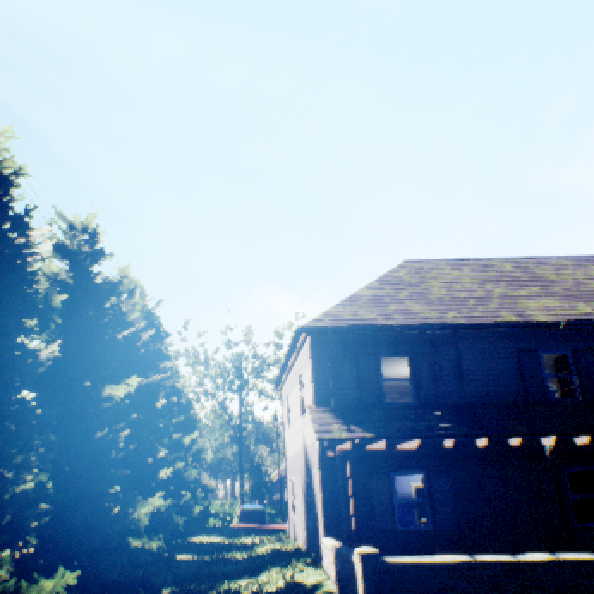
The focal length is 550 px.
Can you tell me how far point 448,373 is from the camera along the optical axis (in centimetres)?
1784

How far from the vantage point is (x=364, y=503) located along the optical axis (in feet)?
53.3

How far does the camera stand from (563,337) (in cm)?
1866

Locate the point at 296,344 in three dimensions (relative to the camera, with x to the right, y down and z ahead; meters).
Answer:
(-0.13, 1.62, 18.70)

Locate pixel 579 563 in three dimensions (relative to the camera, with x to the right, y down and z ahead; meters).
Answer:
(5.38, 5.20, 11.54)

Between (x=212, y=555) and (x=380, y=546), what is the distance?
10137 millimetres

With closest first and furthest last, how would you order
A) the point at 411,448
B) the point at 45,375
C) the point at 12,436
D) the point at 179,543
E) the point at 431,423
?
the point at 12,436
the point at 45,375
the point at 411,448
the point at 431,423
the point at 179,543

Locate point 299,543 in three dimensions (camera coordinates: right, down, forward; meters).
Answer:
(-0.01, 9.55, 21.44)

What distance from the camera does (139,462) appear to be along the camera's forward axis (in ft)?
55.1

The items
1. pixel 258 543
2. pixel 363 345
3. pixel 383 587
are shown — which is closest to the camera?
pixel 383 587

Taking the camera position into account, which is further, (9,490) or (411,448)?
(411,448)

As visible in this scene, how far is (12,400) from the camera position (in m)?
7.26

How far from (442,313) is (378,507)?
6548mm

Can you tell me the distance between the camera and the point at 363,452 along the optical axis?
1361 centimetres

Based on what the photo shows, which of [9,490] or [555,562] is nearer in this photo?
[9,490]

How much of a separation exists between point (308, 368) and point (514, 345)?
6.45 m

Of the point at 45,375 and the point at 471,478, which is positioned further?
the point at 471,478

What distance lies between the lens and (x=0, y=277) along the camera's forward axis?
306 inches

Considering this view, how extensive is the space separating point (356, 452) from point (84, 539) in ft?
21.3

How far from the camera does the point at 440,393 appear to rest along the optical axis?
17.6 metres

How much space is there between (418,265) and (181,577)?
15.3 meters

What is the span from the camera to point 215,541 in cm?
2683

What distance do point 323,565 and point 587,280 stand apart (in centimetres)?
1465
